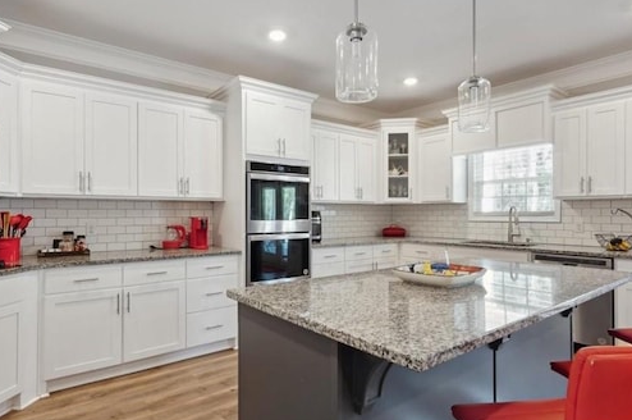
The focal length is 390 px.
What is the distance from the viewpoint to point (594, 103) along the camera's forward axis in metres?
3.77

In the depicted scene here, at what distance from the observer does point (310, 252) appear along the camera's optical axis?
398 cm

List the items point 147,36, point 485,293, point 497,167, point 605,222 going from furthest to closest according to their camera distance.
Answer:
1. point 497,167
2. point 605,222
3. point 147,36
4. point 485,293

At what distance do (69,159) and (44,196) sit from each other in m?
0.34

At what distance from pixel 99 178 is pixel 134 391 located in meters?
1.66

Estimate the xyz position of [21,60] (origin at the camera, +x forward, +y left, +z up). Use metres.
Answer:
(2.97, 2.32, 1.17)

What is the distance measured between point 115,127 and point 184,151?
2.01 feet

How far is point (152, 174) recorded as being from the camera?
11.1ft

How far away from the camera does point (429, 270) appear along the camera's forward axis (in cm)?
194

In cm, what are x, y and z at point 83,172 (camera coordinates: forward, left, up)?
(302, 185, 30)

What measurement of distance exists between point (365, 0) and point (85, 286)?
9.29 feet

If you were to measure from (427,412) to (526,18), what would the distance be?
2.95 metres

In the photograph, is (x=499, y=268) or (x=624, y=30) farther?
(x=624, y=30)

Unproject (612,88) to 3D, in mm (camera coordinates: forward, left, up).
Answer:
(3909, -2764, 1132)

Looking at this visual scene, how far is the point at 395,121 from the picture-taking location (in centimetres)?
513

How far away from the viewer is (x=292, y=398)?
1369mm

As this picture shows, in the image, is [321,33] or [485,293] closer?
[485,293]

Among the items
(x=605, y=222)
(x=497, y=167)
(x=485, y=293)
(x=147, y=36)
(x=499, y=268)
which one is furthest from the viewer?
(x=497, y=167)

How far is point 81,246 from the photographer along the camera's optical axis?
3109 millimetres

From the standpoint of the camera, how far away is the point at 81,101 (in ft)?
9.92

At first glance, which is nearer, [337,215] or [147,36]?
[147,36]

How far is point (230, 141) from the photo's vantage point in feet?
12.2

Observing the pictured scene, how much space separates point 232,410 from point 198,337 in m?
1.01
